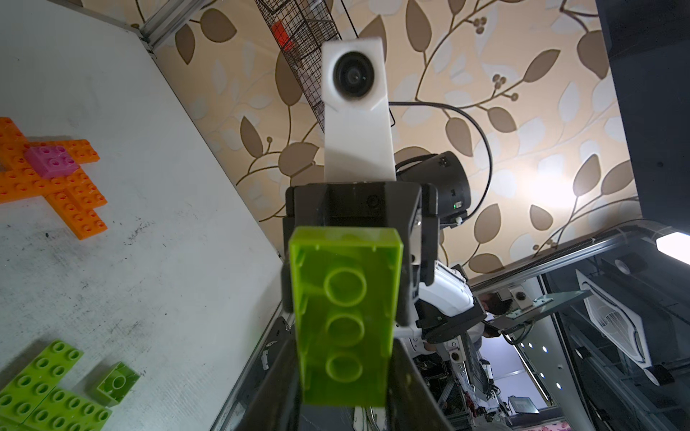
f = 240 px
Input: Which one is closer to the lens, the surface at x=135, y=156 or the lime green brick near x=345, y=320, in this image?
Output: The closer one is the lime green brick near x=345, y=320.
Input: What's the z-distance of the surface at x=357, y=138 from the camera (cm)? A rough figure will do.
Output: Approximately 17 cm.
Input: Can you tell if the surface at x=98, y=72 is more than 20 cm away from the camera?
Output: Yes
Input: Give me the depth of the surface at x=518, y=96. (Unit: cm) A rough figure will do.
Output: It's roughly 61 cm from the lens.
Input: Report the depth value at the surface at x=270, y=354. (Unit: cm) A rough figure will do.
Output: The surface at x=270, y=354 sits about 51 cm away.
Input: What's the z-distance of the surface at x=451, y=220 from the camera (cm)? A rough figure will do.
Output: I'd estimate 27 cm.
